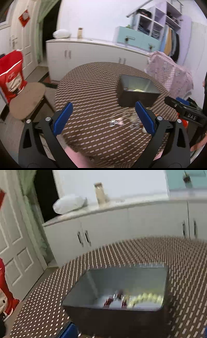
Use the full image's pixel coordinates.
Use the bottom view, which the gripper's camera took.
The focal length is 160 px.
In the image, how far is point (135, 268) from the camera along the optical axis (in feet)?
0.818

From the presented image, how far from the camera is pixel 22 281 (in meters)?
1.922

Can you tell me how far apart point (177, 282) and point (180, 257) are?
0.334 feet

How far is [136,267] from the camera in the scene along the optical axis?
0.248 m

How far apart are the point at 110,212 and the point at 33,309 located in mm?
847

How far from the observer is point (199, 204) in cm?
79.8

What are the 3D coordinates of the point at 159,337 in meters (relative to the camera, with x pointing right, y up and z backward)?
(0.069, -0.106, -0.176)

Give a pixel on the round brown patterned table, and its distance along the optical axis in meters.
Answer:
(206,291), 0.229 meters

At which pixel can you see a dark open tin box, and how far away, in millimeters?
[115,317], 184 millimeters

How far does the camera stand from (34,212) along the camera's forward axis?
2339 millimetres

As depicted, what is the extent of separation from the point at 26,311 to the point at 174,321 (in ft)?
1.079

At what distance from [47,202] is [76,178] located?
0.933 meters

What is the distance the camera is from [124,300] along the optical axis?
10.65 inches

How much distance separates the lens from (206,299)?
21.5 cm

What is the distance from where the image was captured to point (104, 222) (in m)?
1.101

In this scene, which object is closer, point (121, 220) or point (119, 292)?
point (119, 292)

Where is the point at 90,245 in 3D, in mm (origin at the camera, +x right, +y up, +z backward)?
(-100, 68, -1229)

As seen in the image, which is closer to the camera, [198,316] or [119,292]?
[198,316]

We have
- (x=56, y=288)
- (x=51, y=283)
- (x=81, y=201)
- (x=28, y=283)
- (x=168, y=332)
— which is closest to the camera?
(x=168, y=332)
